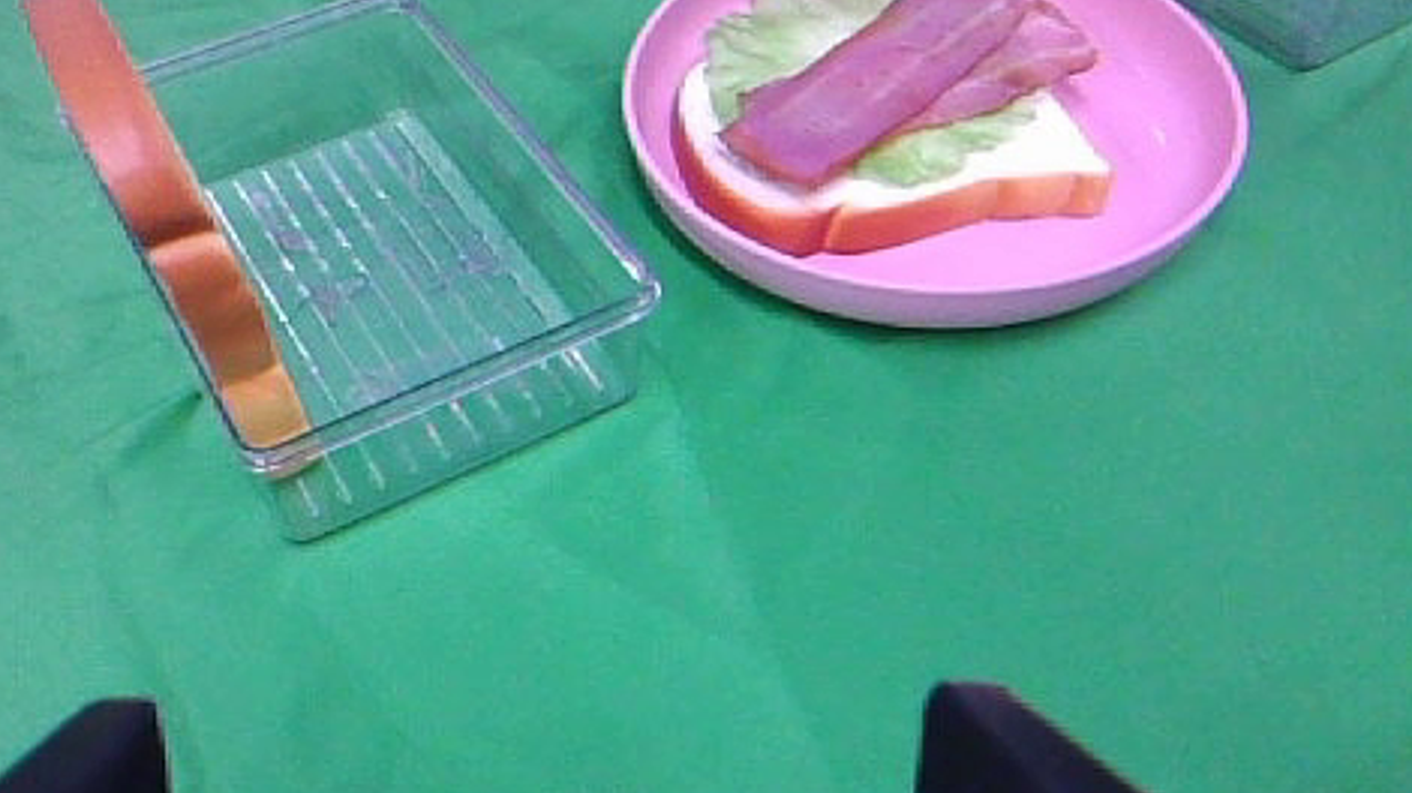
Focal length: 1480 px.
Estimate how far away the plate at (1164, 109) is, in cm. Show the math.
True size ≈ 20.7 cm
Edges: (626, 121), (1245, 121)
Size in the image = 1245 − 626 = 619 px
Depth = focal length × true size ÷ size in the image = 1480 × 20.7 ÷ 619 = 49.5 cm
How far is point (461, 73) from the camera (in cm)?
50.8
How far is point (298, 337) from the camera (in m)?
0.497
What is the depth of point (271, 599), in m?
0.430
